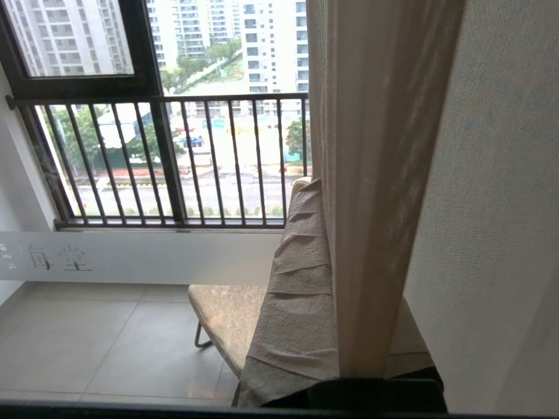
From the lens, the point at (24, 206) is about 200.2 centimetres away.
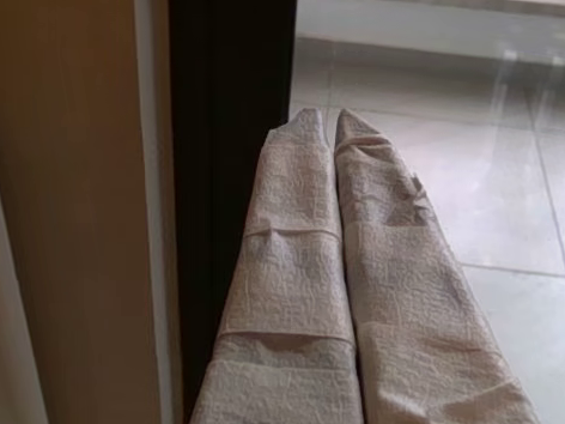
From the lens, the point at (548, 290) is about 162.6 centimetres away.
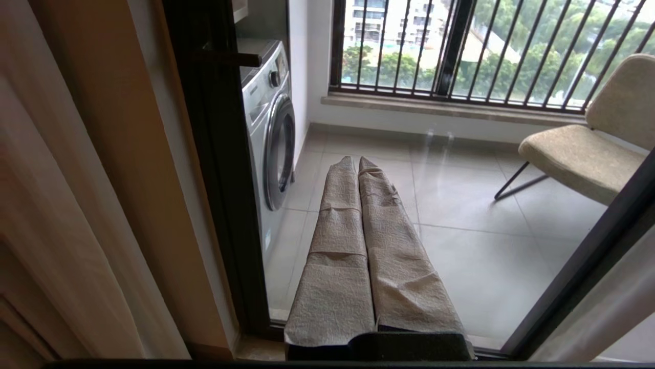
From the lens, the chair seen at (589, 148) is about 152.1 centimetres away.
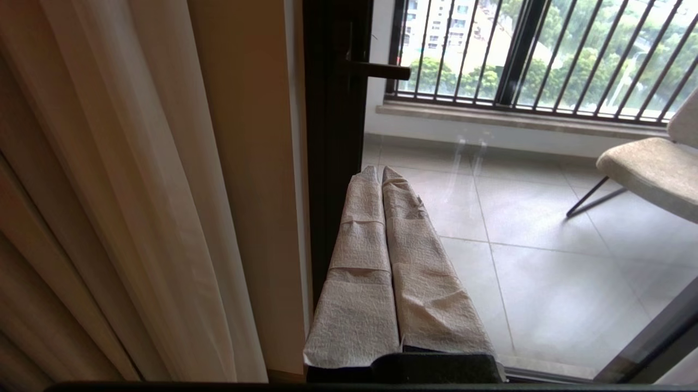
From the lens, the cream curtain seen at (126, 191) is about 50.8 centimetres away.
